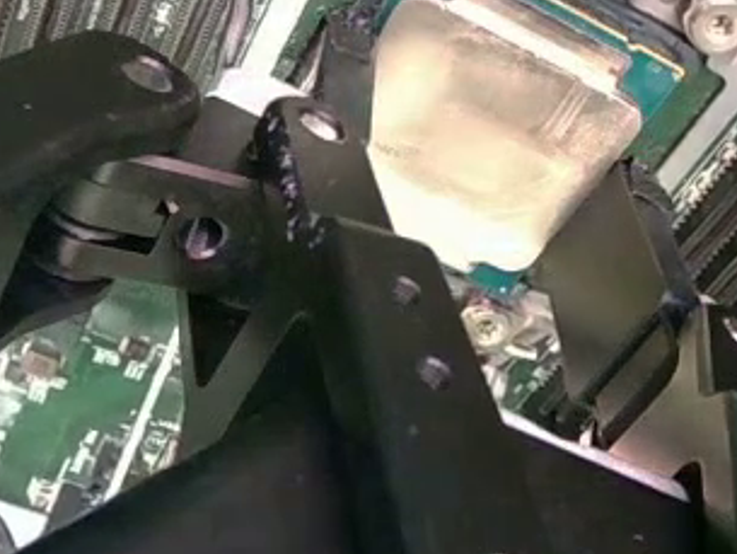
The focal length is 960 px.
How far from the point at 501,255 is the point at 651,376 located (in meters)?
0.045

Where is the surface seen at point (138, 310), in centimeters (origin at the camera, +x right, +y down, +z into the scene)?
(-4.5, 0.6, 19.2)

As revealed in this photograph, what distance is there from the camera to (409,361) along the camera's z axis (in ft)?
0.261

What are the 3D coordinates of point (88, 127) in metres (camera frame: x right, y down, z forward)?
(-0.027, -0.015, 0.093)

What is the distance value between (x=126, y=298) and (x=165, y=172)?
0.094m

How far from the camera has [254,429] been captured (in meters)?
0.076

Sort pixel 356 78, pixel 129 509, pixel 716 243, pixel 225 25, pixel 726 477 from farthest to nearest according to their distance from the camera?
pixel 716 243 → pixel 225 25 → pixel 356 78 → pixel 726 477 → pixel 129 509

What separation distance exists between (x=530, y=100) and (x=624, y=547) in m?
0.076

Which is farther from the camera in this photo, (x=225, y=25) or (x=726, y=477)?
(x=225, y=25)

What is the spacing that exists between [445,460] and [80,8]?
107mm

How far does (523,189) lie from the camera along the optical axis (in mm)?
152

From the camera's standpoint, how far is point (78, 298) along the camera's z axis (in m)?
0.100

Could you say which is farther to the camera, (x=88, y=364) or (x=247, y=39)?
(x=88, y=364)

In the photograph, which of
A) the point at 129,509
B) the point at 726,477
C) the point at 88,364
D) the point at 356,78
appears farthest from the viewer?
the point at 88,364

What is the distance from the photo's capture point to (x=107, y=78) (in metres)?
0.102

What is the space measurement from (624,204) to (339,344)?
0.245 ft

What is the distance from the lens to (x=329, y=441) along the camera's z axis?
0.076 m

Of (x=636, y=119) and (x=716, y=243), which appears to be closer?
(x=636, y=119)

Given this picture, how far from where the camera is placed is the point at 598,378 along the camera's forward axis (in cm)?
13.2

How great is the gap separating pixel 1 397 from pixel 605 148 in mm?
139

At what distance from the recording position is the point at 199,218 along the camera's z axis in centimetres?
10.6

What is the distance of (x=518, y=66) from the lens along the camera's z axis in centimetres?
13.7

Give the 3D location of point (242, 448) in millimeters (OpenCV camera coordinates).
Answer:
(-9, 13, 73)
